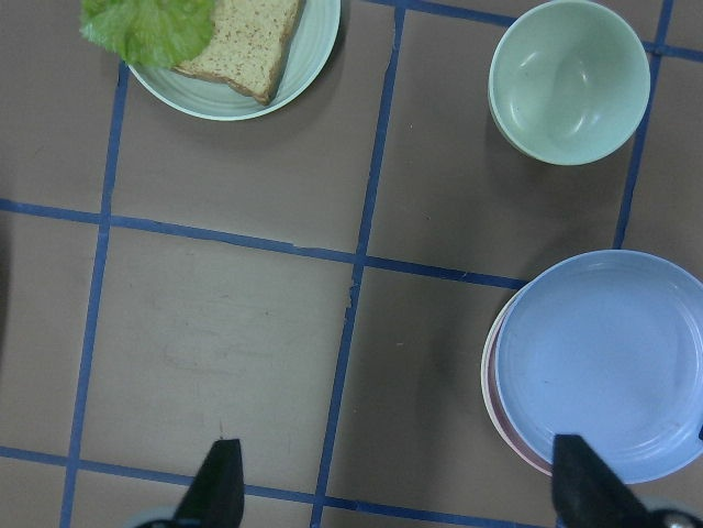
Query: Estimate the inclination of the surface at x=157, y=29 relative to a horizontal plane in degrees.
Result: 3
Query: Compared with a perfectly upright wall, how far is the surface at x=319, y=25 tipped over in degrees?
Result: 67
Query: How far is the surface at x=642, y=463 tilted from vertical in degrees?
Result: 22
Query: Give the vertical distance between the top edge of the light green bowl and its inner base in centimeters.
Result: 4
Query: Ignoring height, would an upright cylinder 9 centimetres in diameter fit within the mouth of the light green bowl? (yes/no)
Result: yes
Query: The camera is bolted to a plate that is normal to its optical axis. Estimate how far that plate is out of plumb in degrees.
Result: 86
